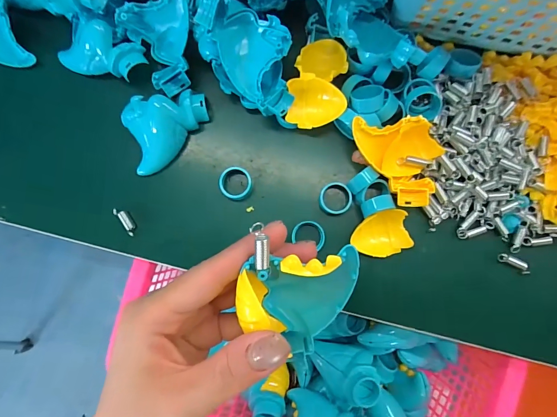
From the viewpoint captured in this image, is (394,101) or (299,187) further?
(299,187)

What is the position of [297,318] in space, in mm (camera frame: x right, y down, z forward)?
(11, 61, 187)

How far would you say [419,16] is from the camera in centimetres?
24.4

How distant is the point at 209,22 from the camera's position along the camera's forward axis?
239 millimetres

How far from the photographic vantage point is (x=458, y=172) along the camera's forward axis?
25.3 cm

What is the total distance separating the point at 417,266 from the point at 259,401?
0.611 ft

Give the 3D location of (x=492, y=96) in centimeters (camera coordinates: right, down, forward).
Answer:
(16.5, -8.6, 25.2)

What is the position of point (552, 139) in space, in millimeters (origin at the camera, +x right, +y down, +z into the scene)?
(213, -54, 251)

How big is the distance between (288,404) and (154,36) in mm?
344

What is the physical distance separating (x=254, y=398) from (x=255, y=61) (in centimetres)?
28.9

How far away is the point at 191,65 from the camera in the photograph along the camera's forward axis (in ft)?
0.913

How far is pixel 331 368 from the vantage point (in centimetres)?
30.2

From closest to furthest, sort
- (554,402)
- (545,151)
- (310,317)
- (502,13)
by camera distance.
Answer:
(310,317), (502,13), (545,151), (554,402)

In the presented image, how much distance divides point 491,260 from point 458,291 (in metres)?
0.036

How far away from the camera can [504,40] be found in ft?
0.823

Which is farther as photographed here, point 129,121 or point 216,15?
point 129,121

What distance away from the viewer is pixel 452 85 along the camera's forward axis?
25.6 centimetres

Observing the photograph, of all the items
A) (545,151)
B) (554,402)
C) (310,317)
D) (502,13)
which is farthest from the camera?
(554,402)

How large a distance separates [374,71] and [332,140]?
0.062 meters

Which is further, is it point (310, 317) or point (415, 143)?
point (415, 143)

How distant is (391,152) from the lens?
252 millimetres

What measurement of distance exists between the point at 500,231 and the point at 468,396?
0.564 ft

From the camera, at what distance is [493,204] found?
25.9 cm
